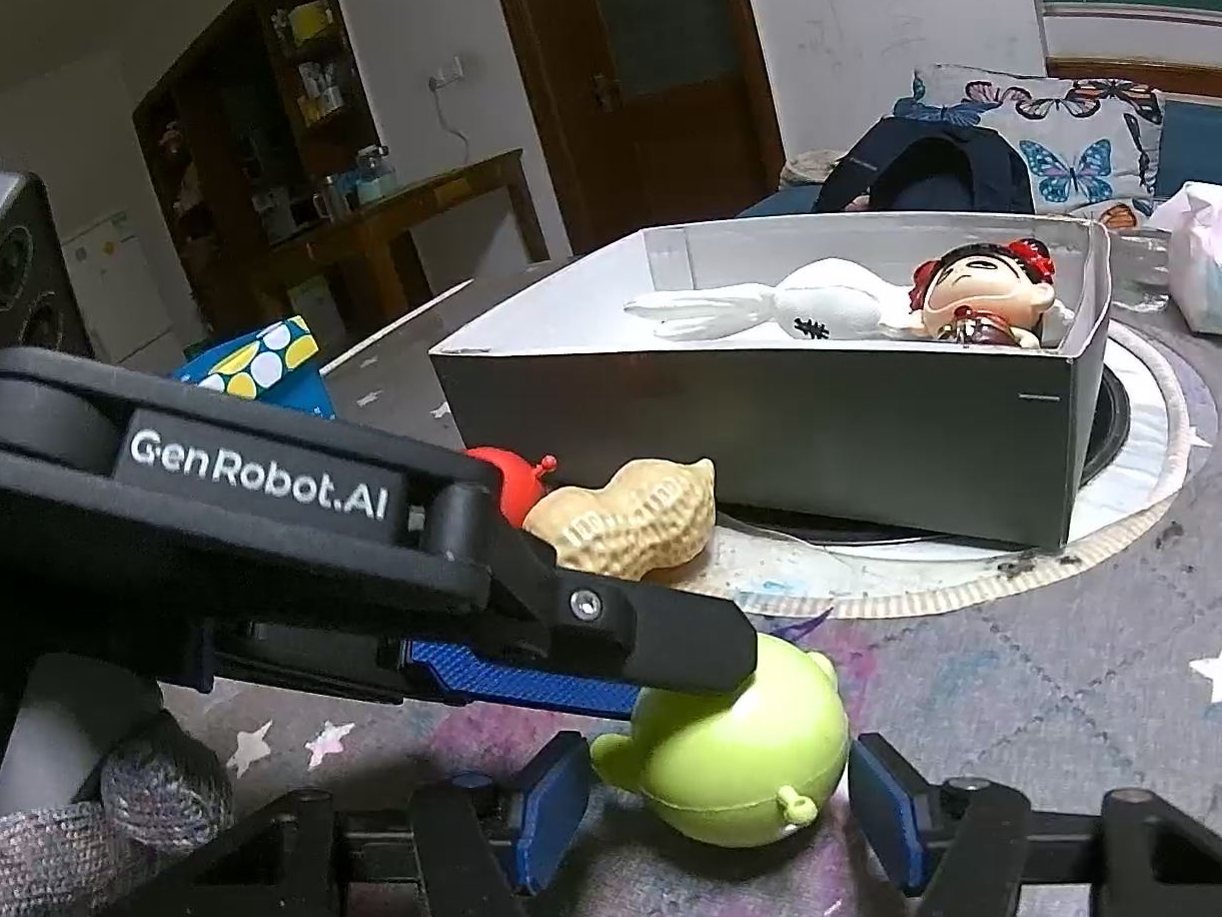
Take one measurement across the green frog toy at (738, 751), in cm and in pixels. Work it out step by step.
True span ≈ 4.2 cm
Opposite edges: (643, 797), (840, 703)
Apparent span = √((840 - 643)² + (797 - 703)²) = 218 px
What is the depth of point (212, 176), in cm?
311.8
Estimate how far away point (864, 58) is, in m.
1.669
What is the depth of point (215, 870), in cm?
6.5
